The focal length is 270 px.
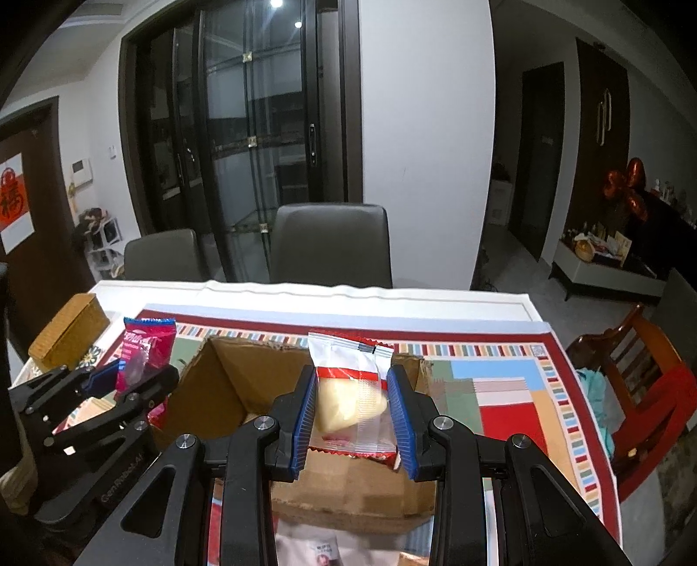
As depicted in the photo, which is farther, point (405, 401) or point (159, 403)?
point (159, 403)

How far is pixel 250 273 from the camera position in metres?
1.695

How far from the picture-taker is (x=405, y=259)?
4.394 feet

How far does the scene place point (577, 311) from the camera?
1589mm

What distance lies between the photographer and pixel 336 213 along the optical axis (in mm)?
794

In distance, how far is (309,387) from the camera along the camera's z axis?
10.3 centimetres

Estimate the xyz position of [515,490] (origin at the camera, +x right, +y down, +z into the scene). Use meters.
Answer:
(0.044, 0.052, 0.050)

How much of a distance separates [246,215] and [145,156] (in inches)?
38.26

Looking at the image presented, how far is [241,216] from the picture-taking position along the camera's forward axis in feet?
4.744

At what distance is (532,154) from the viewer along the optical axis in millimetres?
2175

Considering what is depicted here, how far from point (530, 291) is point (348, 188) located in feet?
5.456

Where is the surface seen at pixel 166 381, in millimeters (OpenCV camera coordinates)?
(-118, 52, 135)

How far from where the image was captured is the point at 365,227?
2.580 ft

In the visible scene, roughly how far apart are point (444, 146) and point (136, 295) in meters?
1.294

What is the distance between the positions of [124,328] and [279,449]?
694 mm

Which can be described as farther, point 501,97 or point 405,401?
point 501,97

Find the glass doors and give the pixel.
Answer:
(262, 144)

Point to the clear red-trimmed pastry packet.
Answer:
[351,392]

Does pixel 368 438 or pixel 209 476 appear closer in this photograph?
pixel 209 476
